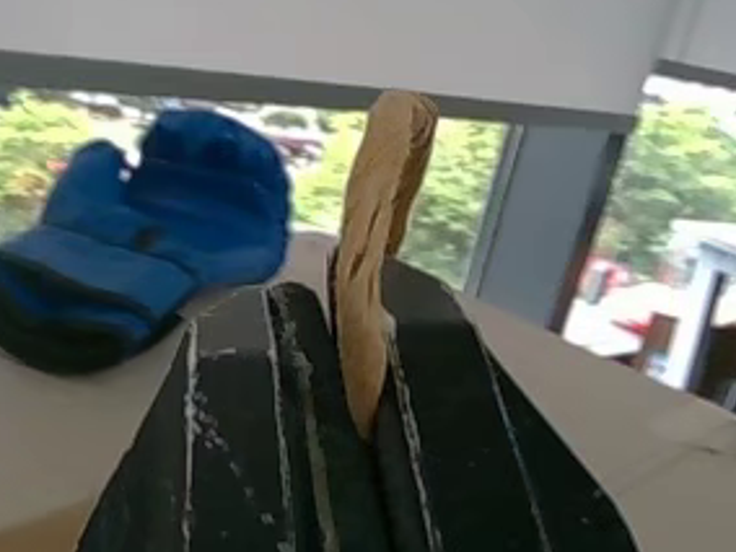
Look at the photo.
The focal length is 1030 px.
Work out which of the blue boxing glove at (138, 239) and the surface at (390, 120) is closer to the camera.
The surface at (390, 120)

